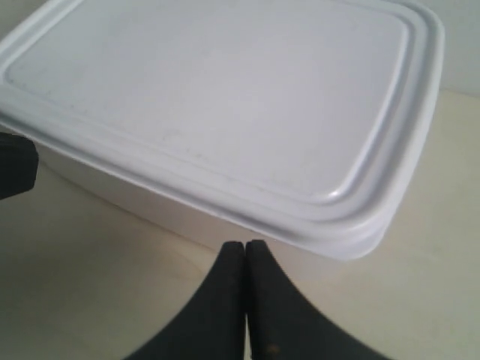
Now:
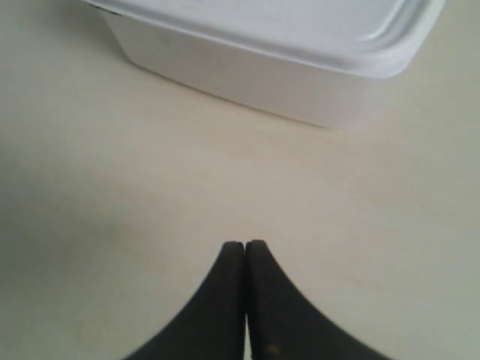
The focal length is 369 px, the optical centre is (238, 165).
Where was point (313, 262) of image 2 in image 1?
out of view
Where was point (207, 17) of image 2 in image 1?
[146, 126]
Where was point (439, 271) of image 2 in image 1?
out of view
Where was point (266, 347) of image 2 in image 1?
on the gripper
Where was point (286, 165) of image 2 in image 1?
hidden
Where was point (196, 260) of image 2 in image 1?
out of view
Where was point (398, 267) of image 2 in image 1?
out of view
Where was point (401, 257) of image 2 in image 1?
out of view
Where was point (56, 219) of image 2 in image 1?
out of view
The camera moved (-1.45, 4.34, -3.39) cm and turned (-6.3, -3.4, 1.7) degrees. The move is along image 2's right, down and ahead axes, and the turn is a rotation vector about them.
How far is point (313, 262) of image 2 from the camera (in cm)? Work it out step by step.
In image 1: out of view, so can't triangulate
Depth by eye: about 18.6 cm
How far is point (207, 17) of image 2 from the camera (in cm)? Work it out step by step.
In image 1: (146, 126)
Lens distortion: small
Corrected for the turn = (146, 126) rotated by (6.3, 3.4, -1.7) degrees = (166, 88)
Shift in y = 88 - 17 = 71 px
Pixels from centre = 88 - 165 = -77 px
Depth = (focal length * move down - pixels from centre * move ahead) / shift = (369 * 4.34 - (-77) * (-3.39)) / 71 = (1601.46 - 261.03) / 71 = 1340.43 / 71 = 18.9 cm
